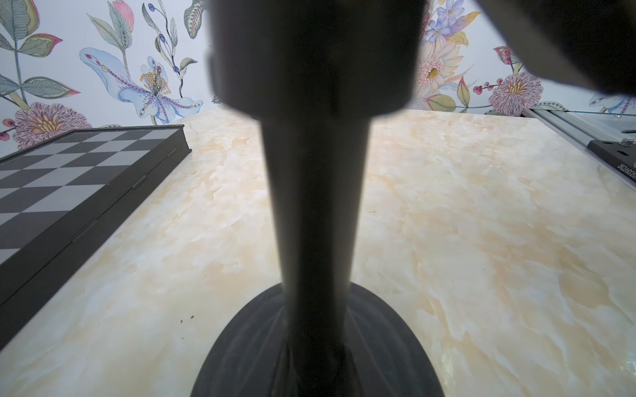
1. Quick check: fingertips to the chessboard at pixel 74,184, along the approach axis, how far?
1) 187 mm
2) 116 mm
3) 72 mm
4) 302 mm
2)
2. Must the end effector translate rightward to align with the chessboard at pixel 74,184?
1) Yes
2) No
2)
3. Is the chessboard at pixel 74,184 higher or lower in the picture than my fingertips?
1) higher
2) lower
1)
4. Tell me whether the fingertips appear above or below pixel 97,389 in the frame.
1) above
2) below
1)
